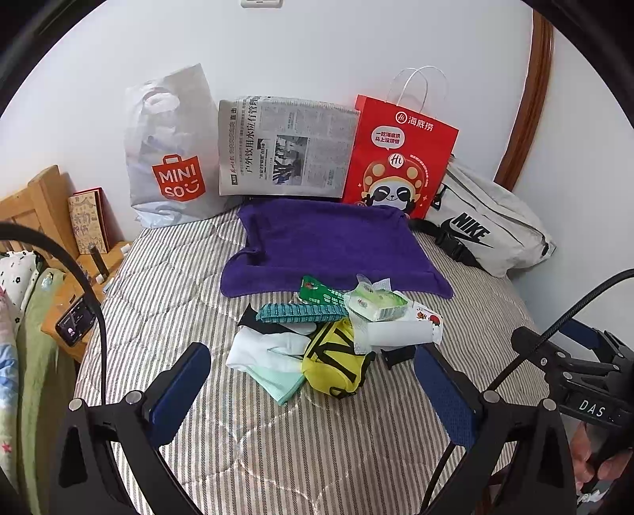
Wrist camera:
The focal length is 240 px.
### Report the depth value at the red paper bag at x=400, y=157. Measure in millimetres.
Somewhere near 457 mm.

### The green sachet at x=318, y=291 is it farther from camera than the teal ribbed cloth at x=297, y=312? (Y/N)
Y

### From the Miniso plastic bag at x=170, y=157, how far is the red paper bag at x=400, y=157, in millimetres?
Straight line: 449 mm.

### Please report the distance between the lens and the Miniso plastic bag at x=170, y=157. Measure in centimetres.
The camera is 31.3 cm from the Miniso plastic bag at x=170, y=157.

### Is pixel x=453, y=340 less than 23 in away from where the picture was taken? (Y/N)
Y

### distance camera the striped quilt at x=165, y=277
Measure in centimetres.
Looks like 35.2 cm.

